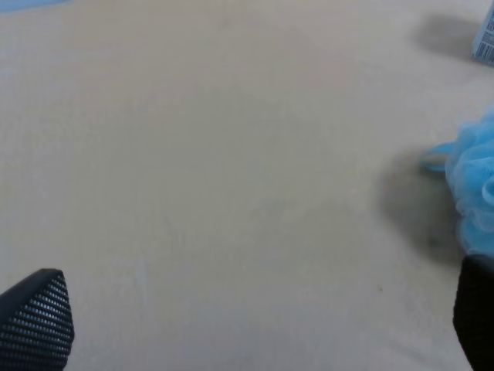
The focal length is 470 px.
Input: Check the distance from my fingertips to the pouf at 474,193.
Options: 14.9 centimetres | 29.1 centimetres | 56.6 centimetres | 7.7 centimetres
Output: 29.1 centimetres
